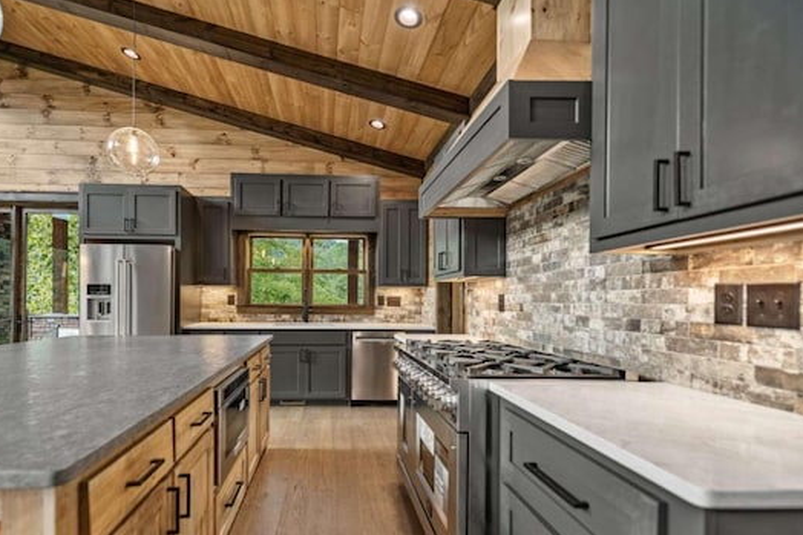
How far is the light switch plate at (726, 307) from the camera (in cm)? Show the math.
Edges: (728, 283), (728, 325)
True size ≈ 12.6 cm
Apparent size = 325 - 283 = 42 px
Focal length ≈ 480 px
Distance from the camera = focal length × true size / apparent size = 480 × 12.6 / 42 = 144.0 cm
